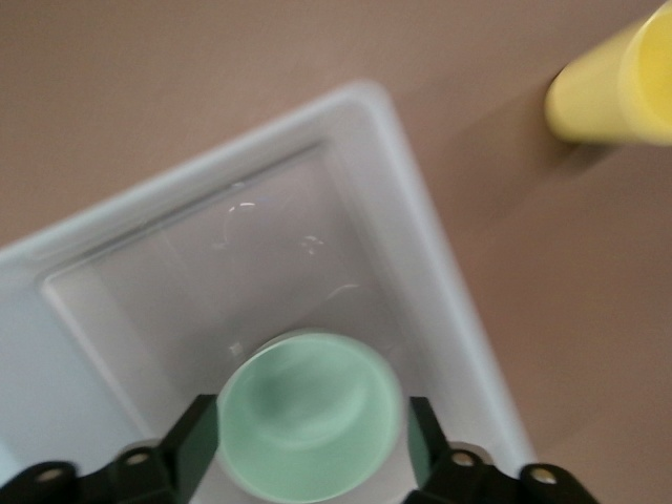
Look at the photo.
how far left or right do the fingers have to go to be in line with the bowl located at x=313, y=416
Left: 0.010 m.

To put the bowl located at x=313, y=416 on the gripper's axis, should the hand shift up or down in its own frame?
Down.

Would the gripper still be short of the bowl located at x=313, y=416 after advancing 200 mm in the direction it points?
No.

